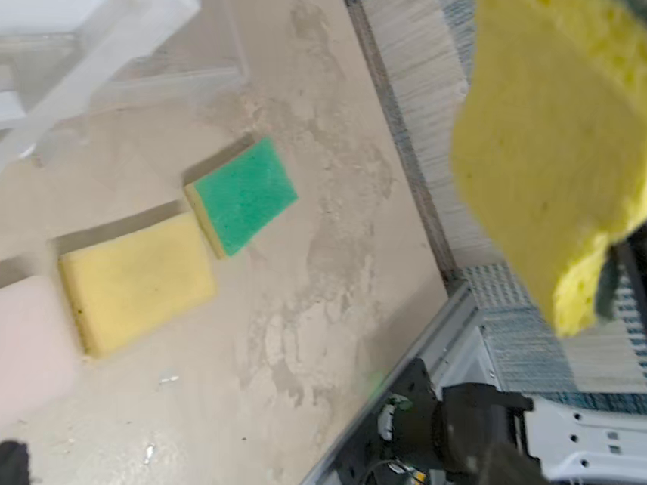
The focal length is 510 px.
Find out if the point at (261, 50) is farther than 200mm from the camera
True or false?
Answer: True.
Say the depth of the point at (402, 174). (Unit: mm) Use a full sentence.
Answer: The camera is separated from the point at (402, 174) by 739mm.
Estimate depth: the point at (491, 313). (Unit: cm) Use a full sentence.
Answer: The point at (491, 313) is at a depth of 82cm.
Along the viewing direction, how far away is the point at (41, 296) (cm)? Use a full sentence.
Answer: The camera is separated from the point at (41, 296) by 31cm.
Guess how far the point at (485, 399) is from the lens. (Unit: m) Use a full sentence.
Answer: The camera is separated from the point at (485, 399) by 0.51m.
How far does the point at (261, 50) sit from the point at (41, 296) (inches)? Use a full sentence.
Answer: The distance separating the point at (41, 296) and the point at (261, 50) is roughly 14in.
